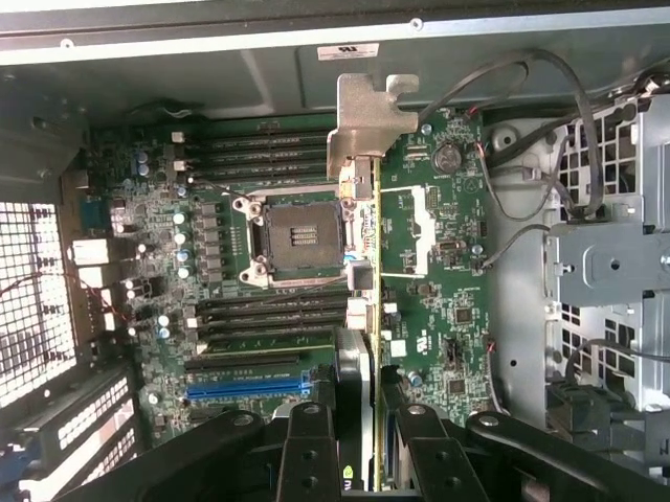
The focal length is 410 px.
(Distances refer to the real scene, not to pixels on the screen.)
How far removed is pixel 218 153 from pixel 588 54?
24.5 cm

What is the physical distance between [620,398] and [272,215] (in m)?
0.271

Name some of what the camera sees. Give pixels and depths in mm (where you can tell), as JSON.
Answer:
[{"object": "motherboard", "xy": [440, 261], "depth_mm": 322}, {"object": "CPU socket", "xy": [293, 235], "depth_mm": 316}, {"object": "gpu", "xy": [363, 136]}]

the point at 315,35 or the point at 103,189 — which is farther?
the point at 103,189

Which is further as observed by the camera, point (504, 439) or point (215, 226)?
point (215, 226)

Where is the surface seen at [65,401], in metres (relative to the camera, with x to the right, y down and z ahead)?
(-0.165, 0.089, 0.251)

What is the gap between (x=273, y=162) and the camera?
0.311 m

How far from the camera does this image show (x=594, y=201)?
0.808 feet

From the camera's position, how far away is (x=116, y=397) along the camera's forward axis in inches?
11.70

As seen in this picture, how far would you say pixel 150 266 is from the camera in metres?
0.317

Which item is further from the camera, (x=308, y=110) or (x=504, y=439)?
(x=308, y=110)

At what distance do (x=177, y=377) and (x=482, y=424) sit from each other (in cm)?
28.2

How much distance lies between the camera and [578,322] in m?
0.316

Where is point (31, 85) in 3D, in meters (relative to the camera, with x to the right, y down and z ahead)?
(-0.156, -0.089, 0.211)

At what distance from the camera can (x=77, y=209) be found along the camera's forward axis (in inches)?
11.62

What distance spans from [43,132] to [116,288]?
12.5 centimetres

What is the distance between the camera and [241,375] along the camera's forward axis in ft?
1.070

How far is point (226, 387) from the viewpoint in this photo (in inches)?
12.70
